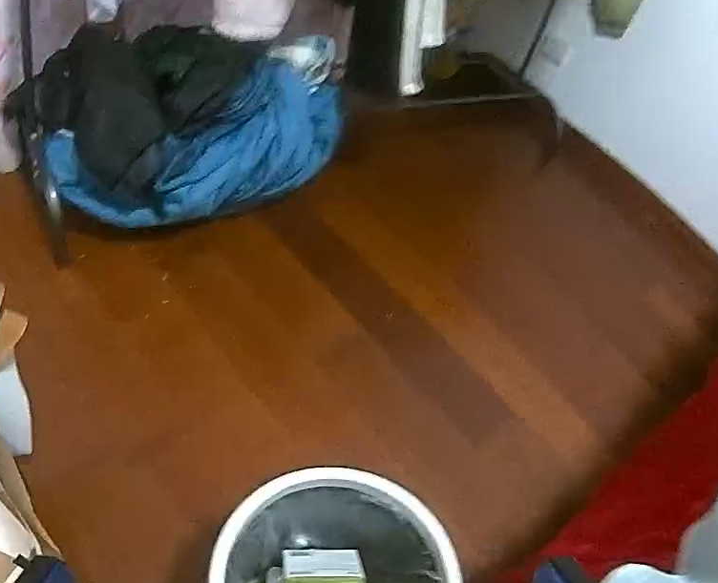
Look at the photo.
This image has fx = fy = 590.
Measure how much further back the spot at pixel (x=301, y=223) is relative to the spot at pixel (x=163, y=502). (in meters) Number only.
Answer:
0.45
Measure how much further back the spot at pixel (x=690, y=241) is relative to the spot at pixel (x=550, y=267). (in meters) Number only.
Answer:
0.24
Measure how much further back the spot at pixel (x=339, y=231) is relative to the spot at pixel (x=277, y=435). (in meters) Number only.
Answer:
0.34
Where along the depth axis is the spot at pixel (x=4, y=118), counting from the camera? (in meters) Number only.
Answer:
1.03
